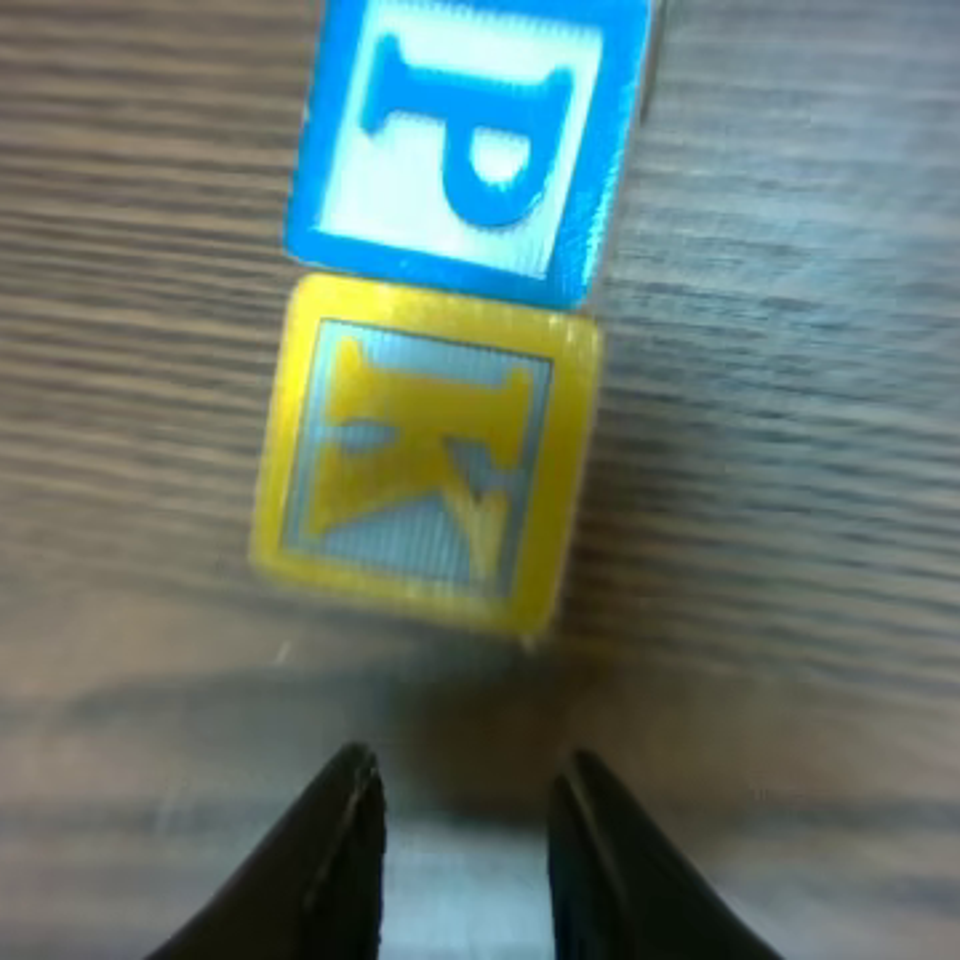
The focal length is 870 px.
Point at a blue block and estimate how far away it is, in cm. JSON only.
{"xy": [478, 92], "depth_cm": 7.9}
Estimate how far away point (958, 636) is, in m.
0.103
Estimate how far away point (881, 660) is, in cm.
10.4
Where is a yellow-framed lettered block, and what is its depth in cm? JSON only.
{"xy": [436, 385], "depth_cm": 8.2}
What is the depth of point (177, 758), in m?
0.119
